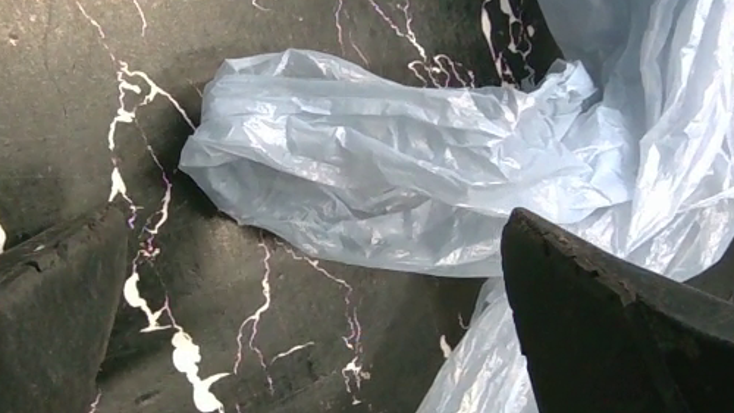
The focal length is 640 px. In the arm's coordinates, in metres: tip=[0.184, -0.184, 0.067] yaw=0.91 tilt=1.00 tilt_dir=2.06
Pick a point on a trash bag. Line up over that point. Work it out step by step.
Trash bag: pixel (382, 169)
Spot straight below the gripper: (229, 205)
Offset right in the image ≈ 0.028 m
Offset up in the image ≈ 0.011 m
Image right, in the arm's axes = (cos(yaw), sin(yaw)) = (cos(0.91), sin(0.91)) = (0.614, 0.790)
Image up, in the arm's axes = (-sin(yaw), cos(yaw)) = (-0.790, 0.614)
Move = offset right * image right + offset up * image up = 0.028 * (0.614, 0.790) + 0.011 * (-0.790, 0.614) = (0.009, 0.029) m
New position = tip + move = (0.184, -0.184) + (0.009, 0.029) = (0.193, -0.155) m
Distance to move = sqrt(0.009^2 + 0.029^2) = 0.030 m
Lined up before moving (within 0.02 m)? 0.030 >= 0.02, so no
